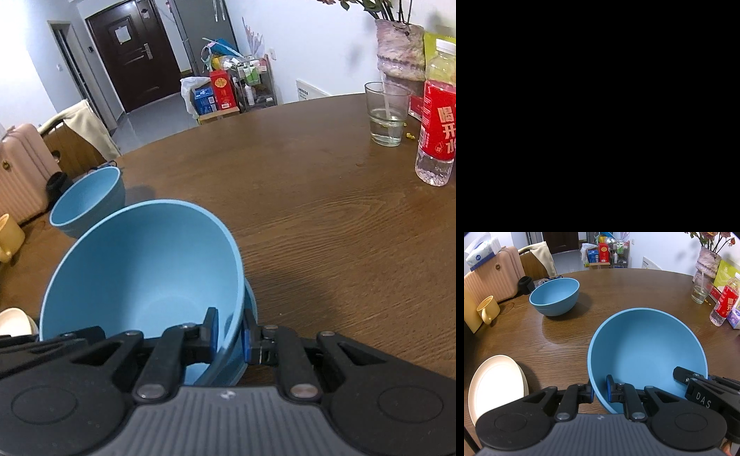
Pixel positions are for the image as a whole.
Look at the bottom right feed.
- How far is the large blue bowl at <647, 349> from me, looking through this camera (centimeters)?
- 20 centimeters from the camera.
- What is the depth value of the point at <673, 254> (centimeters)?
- It's roughly 75 centimeters from the lens.
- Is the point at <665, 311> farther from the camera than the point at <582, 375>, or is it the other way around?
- The point at <665, 311> sits farther back.
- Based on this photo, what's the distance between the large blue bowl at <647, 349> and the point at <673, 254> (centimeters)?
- About 109 centimeters apart.
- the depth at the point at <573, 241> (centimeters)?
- It's 332 centimeters away.
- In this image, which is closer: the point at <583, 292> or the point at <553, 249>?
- The point at <583, 292> is closer to the camera.
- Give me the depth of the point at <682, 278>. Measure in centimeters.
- 56 centimeters from the camera.
